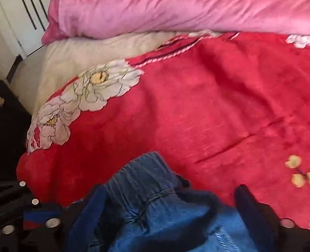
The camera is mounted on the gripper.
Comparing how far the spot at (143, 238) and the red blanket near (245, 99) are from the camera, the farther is the red blanket near (245, 99).
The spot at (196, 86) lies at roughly 23.2 centimetres from the camera.
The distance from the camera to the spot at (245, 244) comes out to 8.5 centimetres.
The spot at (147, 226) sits 9.0 centimetres from the camera.
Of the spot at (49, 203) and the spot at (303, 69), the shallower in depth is the spot at (49, 203).
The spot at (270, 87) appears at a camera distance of 19.1 centimetres.
